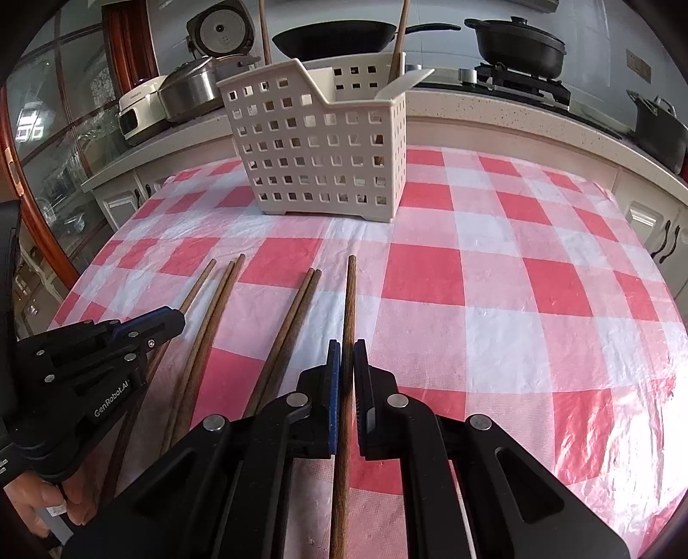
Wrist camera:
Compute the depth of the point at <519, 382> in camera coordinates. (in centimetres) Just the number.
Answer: 11.8
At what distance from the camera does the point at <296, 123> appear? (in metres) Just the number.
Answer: 0.178
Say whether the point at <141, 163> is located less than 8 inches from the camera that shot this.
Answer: No
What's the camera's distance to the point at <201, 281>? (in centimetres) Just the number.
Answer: 20.1
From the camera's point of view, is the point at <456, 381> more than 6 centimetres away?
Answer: Yes
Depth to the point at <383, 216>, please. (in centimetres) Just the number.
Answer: 22.2
